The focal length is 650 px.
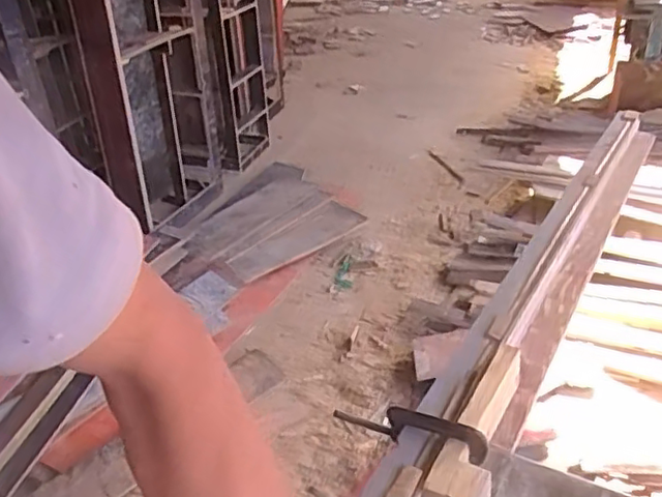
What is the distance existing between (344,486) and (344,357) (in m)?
0.542

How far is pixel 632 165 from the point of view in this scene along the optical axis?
1599mm

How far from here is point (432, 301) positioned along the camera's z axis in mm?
2483

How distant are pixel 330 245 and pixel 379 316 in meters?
0.512

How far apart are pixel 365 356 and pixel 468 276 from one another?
1.894ft

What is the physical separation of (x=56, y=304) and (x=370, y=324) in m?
2.168

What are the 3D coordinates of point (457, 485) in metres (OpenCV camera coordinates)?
(0.143, 0.266, 0.730)

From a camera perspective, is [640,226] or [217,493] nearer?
[217,493]

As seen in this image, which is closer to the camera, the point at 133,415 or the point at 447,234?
the point at 133,415

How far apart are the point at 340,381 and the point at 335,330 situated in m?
0.275

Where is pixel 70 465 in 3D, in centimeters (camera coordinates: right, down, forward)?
(-74.2, 61.8, 185.0)

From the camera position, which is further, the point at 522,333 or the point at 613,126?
the point at 613,126

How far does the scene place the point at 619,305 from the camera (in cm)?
223.4

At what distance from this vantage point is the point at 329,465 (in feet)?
6.074

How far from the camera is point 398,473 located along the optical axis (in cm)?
74.8

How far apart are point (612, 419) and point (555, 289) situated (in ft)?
2.485

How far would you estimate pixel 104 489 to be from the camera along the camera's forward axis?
1.729 metres

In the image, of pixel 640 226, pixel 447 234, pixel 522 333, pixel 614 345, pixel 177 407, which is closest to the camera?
pixel 177 407

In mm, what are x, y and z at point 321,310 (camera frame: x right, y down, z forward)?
(-39, 243, 2556)

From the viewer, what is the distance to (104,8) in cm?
241.6

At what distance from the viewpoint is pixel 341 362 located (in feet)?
7.278

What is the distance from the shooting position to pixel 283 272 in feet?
8.818

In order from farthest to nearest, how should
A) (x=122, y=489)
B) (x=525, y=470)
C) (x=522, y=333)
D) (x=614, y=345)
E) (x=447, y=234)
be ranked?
1. (x=447, y=234)
2. (x=614, y=345)
3. (x=122, y=489)
4. (x=522, y=333)
5. (x=525, y=470)
